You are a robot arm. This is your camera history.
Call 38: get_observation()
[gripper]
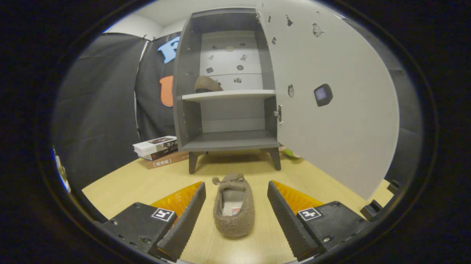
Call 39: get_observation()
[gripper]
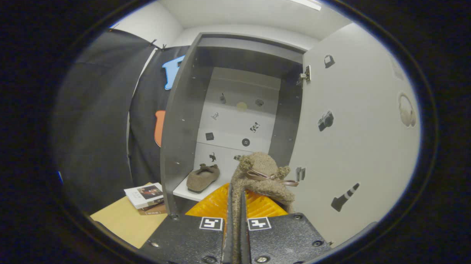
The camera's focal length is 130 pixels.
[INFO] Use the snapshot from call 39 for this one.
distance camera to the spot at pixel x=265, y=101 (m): 0.59
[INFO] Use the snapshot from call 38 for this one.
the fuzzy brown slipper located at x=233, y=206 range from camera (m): 0.25
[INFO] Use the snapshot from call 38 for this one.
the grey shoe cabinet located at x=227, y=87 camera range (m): 0.65
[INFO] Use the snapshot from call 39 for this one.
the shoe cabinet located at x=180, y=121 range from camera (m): 0.38
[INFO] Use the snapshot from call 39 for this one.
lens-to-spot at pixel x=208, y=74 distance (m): 0.53
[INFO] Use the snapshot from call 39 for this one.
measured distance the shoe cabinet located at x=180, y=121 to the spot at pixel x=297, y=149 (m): 0.36
